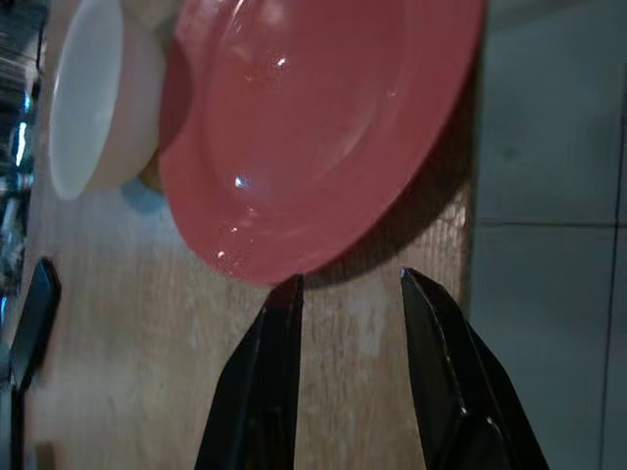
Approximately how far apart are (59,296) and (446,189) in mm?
474

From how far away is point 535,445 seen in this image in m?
0.06

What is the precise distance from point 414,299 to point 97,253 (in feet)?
1.23

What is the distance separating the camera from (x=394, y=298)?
5.93 inches

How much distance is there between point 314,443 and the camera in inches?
6.70

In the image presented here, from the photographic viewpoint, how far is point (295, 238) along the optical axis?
0.17 meters

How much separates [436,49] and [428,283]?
0.08 m

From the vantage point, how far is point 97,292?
1.229 feet

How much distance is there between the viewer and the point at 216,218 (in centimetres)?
22.1

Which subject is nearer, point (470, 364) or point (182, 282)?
point (470, 364)

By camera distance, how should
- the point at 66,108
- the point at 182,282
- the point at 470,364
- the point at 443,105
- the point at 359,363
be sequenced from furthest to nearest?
the point at 66,108, the point at 182,282, the point at 359,363, the point at 443,105, the point at 470,364

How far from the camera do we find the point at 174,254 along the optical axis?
10.90 inches

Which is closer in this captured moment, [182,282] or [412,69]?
[412,69]

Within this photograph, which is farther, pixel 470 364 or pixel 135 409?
pixel 135 409

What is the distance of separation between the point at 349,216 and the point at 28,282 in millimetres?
591

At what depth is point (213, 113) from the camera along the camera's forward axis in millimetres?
243

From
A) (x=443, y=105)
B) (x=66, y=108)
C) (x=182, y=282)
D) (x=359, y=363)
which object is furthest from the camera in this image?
(x=66, y=108)

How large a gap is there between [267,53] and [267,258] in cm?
10.9

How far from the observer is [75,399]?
37.9 cm

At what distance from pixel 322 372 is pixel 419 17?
14.0 centimetres

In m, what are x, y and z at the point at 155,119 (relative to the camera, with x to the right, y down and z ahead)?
(-0.104, -0.074, 0.257)

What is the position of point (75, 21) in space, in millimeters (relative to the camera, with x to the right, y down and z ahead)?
(-185, -164, 308)

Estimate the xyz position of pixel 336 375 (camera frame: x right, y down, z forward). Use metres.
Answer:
(0.007, 0.056, 0.166)
